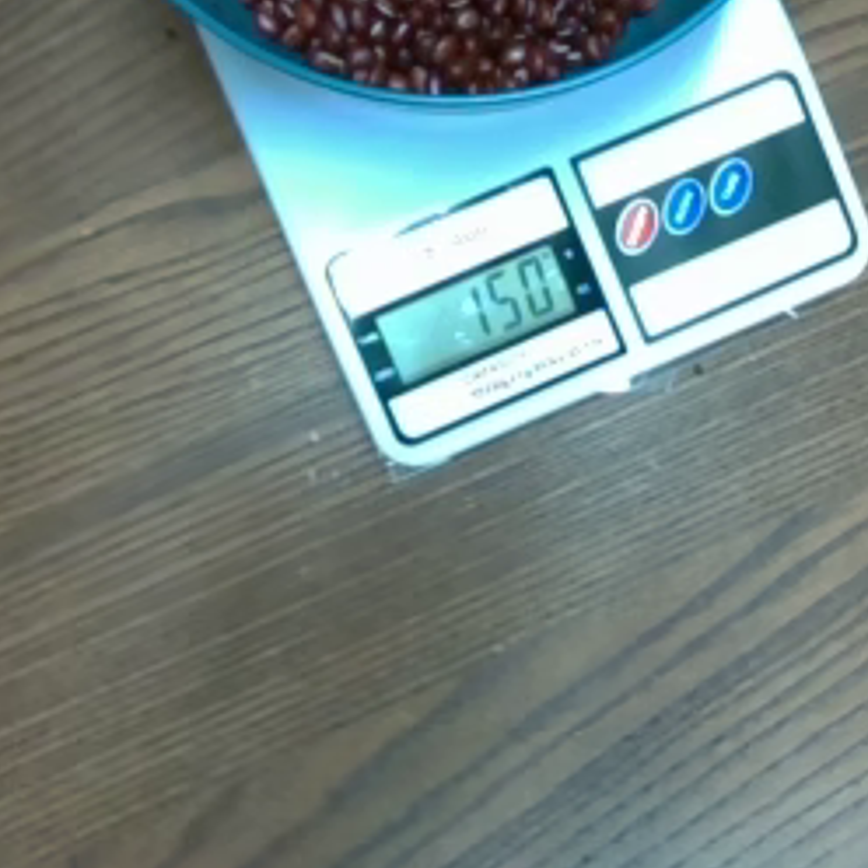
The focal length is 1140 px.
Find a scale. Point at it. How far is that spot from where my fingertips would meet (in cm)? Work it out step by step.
Where the fingertips would meet: at (517, 760), depth ~ 9.5 cm
Scale: at (544, 243), depth ~ 31.5 cm
Forward = object depth - fingertip depth = 31.5 - 9.5 = 22.0 cm
Right of the fingertips ~ 0.5 cm
Down from the fingertips ~ -6.5 cm
Straight-line distance = sqrt(forward**2 + right**2 + down**2) = sqrt(22.0**2 + 0.5**2 + (-6.5)**2) = 22.9 cm
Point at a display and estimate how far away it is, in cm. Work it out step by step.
Position in the image: (474, 316)
Edges: (391, 353), (561, 277)
Apparent size = sqrt((561 - 391)**2 + (353 - 277)**2) = 186 px
True size ~ 5.1 cm
Depth = focal length * true size / apparent size = 1140 * 5.1 / 186 = 31.3 cm
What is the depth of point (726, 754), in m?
0.330
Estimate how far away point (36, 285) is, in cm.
32.6
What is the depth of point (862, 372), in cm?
33.8
